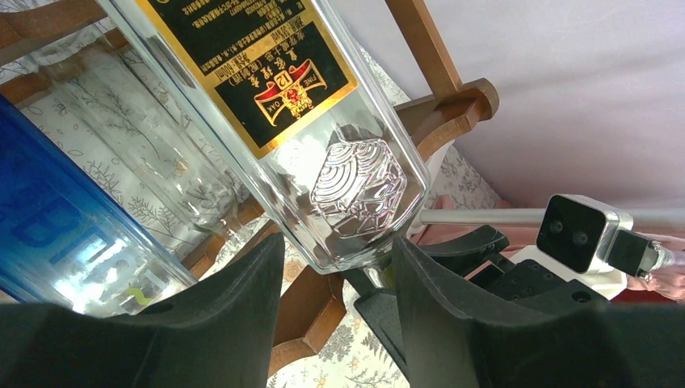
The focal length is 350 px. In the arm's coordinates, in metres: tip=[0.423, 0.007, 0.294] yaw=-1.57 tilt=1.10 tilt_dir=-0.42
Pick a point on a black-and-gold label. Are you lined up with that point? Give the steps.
Black-and-gold label: at (255, 48)
Spot straight below the gripper: (175, 230)
Gap right in the picture ~ -0.047 m (as if seen from straight overhead; perspective puts the point's pixel right of the landing spot)
Gap up in the picture ~ 0.065 m
Picture right, in the arm's axes = (cos(yaw), sin(yaw)) = (cos(-1.57), sin(-1.57)) = (0.001, -1.000)
Picture up, in the arm's axes = (-sin(yaw), cos(yaw)) = (1.000, 0.001)
Move = gap right * picture right + gap up * picture up = -0.047 * (0.001, -1.000) + 0.065 * (1.000, 0.001) = (0.065, 0.047) m
New position = tip + move = (0.423, 0.007) + (0.065, 0.047) = (0.488, 0.054) m
Length of the move = sqrt(0.065**2 + 0.047**2) = 0.080 m
Lined up (within 0.02 m)? 0.080 >= 0.02, so no
